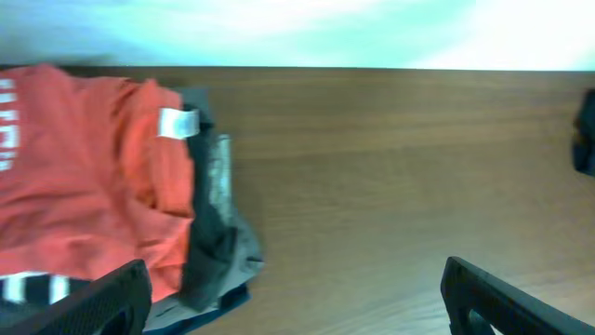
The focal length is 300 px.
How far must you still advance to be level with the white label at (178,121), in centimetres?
Looks like 22.4 cm.

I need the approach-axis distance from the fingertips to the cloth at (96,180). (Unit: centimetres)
About 17.5 cm, forward only.

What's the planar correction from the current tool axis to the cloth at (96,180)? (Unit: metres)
Shift 0.189 m left and 0.061 m down.

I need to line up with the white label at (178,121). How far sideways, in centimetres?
Estimate: 12.1 cm left.

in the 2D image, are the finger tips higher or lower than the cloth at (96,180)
The finger tips are lower in the 2D image.

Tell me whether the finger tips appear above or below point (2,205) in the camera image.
The finger tips appear below point (2,205) in the camera image.

